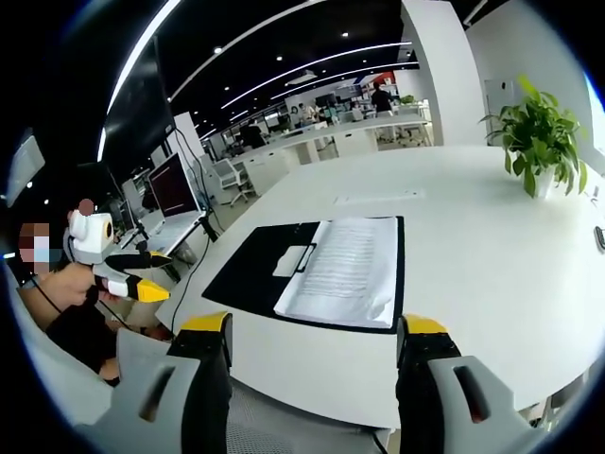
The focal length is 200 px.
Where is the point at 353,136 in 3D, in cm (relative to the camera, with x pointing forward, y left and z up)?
(223.4, -52.4, 117.4)

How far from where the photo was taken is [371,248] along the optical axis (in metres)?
0.414

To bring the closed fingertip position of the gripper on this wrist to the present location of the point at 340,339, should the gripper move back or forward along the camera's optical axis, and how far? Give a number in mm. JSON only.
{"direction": "forward", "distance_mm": 151}

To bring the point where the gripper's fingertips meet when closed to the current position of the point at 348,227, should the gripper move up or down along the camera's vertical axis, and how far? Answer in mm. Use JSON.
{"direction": "up", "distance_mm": 72}

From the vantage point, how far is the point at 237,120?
4.950m

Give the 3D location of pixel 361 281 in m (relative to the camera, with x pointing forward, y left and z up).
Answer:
(0.347, -0.092, -0.091)

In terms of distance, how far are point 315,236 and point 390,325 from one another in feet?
1.001

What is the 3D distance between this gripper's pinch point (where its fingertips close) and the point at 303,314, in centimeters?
21.7

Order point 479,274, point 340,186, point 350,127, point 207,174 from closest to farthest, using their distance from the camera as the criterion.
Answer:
point 479,274 → point 340,186 → point 350,127 → point 207,174

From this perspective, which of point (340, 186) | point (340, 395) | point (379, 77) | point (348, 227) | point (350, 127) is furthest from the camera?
point (379, 77)

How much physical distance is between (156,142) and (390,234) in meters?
0.692

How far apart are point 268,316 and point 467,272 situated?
0.387 metres

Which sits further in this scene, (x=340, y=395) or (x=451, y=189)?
(x=451, y=189)

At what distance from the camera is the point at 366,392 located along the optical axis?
7.51 inches

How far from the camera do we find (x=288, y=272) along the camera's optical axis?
0.447m

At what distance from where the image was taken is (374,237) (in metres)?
0.440

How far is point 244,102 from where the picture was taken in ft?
15.366

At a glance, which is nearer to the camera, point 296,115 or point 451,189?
point 451,189

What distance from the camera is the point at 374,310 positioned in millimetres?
285

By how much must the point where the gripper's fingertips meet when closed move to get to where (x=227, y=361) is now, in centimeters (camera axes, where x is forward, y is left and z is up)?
(-1.8, 6.2, -2.8)

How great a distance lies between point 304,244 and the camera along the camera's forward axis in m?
0.520

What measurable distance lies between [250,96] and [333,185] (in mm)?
5635

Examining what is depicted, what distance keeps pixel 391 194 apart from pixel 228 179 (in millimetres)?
3193

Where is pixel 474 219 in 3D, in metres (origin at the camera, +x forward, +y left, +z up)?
(0.370, -0.403, 0.029)

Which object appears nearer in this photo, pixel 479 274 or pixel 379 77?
pixel 479 274

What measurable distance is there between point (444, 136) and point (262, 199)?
257.3 centimetres

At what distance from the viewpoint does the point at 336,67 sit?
15.077 feet
